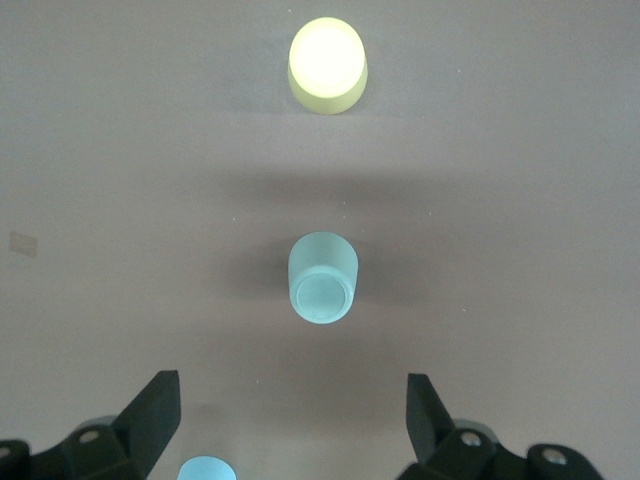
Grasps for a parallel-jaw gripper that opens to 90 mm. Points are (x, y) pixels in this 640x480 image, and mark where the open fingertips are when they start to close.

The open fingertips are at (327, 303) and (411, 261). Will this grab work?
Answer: No

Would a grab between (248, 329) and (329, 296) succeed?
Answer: No

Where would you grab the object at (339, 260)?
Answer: [[279, 274], [363, 279]]

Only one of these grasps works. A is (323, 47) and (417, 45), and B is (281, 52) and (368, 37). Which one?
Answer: B

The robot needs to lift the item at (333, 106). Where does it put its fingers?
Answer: [[280, 73], [376, 65]]

